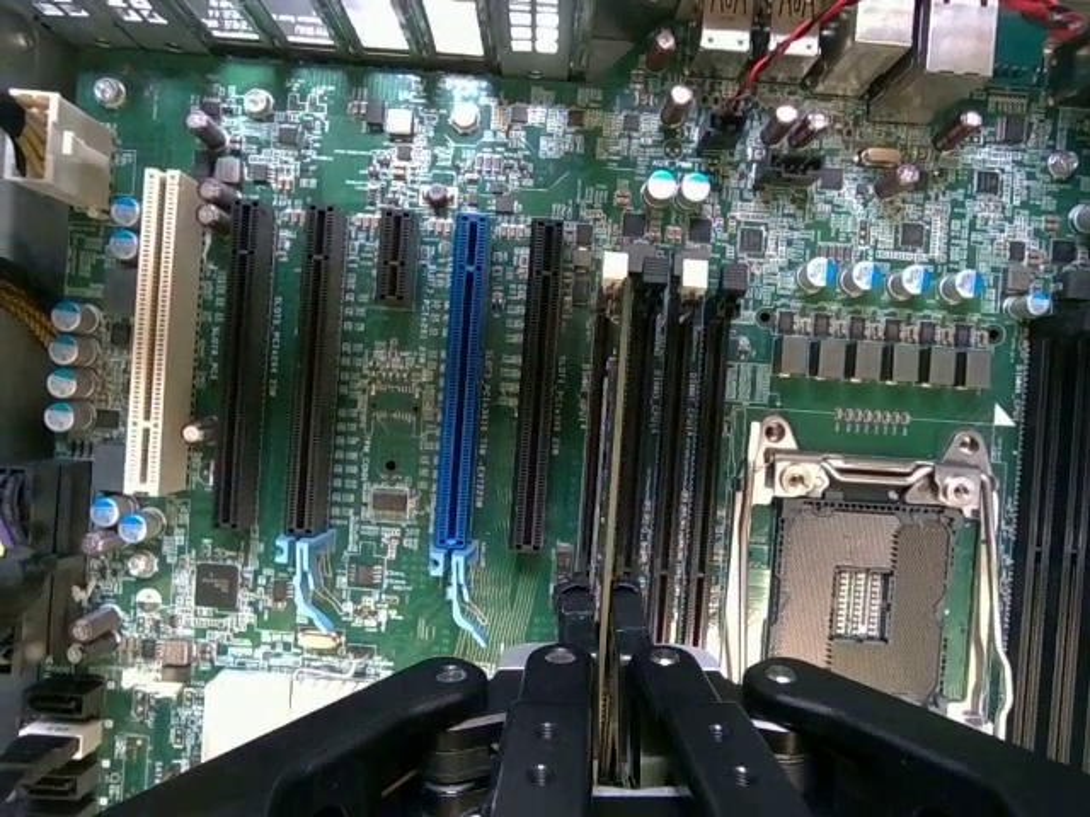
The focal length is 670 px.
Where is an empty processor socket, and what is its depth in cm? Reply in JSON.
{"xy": [860, 588], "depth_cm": 18.8}
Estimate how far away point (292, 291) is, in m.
0.188
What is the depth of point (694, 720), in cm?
8.9
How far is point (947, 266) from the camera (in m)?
0.189
